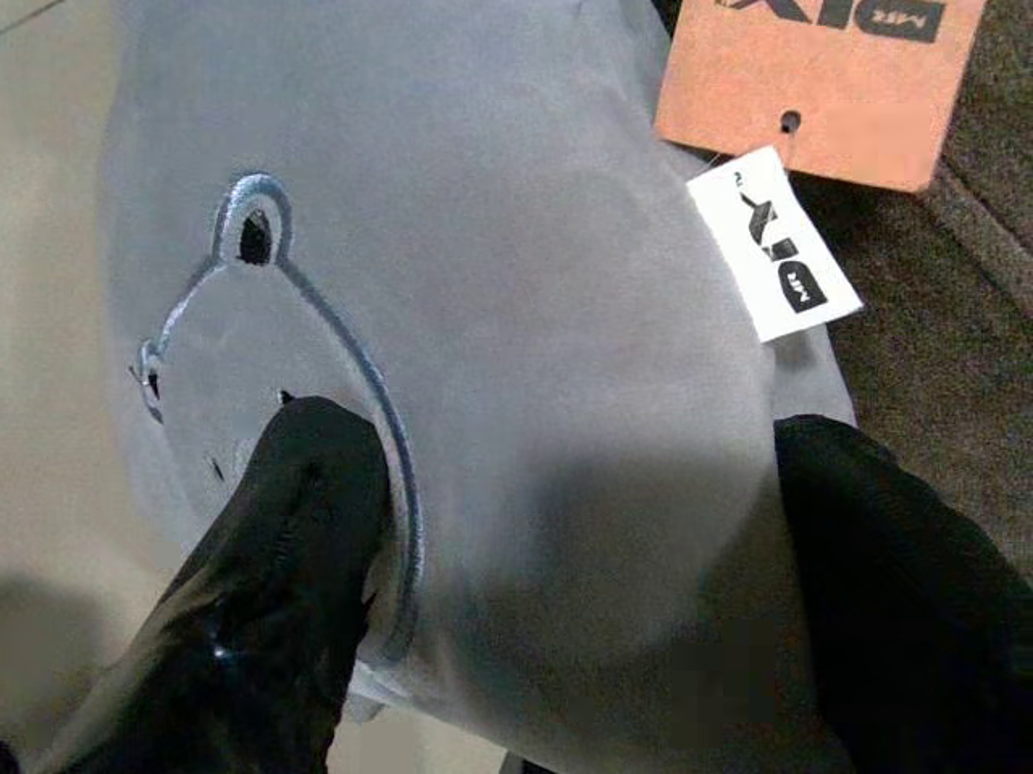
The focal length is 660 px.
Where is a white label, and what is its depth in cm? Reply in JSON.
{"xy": [794, 289], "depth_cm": 8.9}
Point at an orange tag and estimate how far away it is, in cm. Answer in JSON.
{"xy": [844, 84], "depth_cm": 9.0}
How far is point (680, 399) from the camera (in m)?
0.082
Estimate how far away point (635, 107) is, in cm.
9.3
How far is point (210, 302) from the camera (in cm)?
11.1
